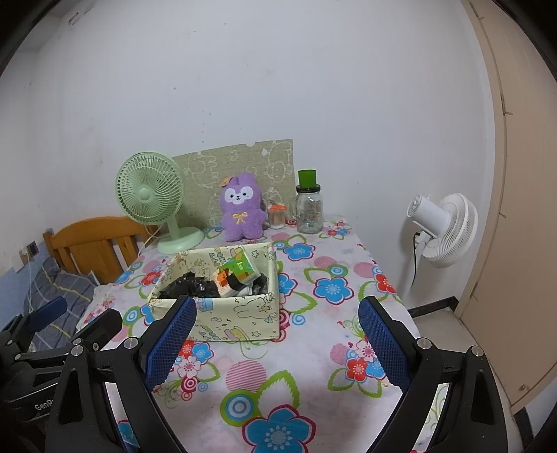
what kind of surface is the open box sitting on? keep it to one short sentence it's sitting on a table with a colorful floral cover.
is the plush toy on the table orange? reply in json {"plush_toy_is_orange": false, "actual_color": "purple"}
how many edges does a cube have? twelve edges
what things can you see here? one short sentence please there are two fans, a purple plush toy, a box of odds and ends, a couple of jars, a wooden chair or bench and a table with a floral cover.
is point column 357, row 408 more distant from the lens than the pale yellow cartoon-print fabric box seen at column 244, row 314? No.
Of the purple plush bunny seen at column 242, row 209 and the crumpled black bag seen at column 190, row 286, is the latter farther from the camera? No.
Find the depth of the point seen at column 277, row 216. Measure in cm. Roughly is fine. 69 centimeters.
